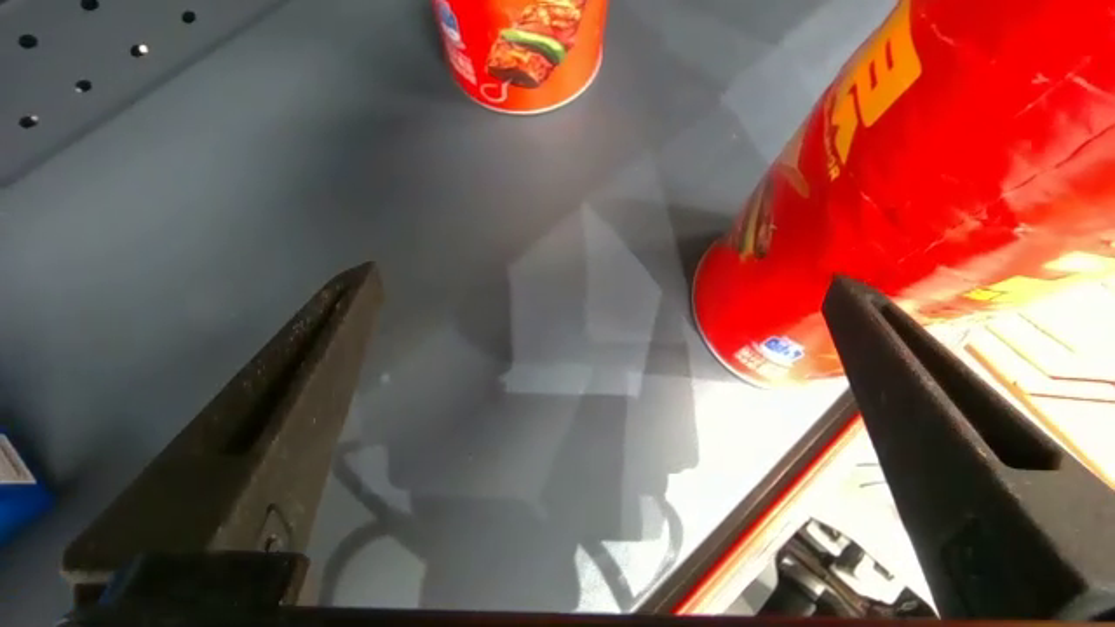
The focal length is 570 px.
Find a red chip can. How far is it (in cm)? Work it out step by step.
Location: (525, 44)
Edges: (446, 57), (601, 57)
Apparent size = 601 - 446 = 155 px
Real size ≈ 6.3 cm
Depth = focal length · real size / apparent size = 570 · 6.3 / 155 = 23.2 cm
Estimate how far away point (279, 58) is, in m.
0.25
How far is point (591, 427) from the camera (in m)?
0.21
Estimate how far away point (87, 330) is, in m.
0.21
